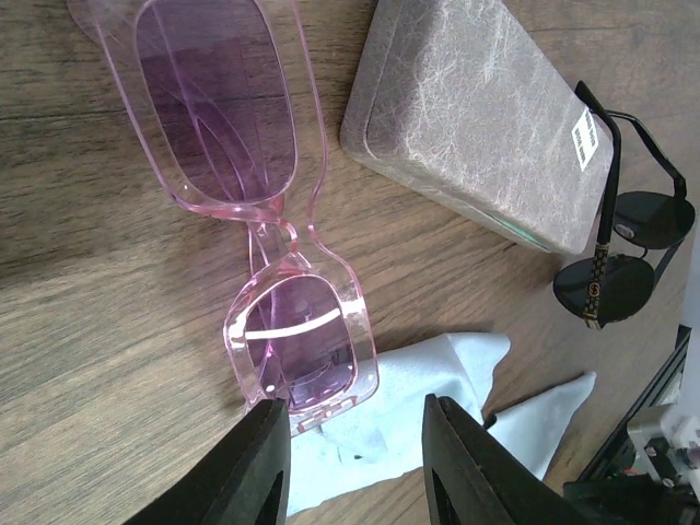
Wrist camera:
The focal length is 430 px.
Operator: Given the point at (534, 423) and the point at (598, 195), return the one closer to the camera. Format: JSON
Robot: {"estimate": "point at (598, 195)"}
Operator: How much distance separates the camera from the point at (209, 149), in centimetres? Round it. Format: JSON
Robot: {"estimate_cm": 13}
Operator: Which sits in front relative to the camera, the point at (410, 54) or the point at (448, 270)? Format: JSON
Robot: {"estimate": "point at (410, 54)"}
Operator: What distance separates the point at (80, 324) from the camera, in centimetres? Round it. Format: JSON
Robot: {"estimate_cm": 12}
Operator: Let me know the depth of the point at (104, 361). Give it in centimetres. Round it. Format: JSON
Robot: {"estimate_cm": 12}
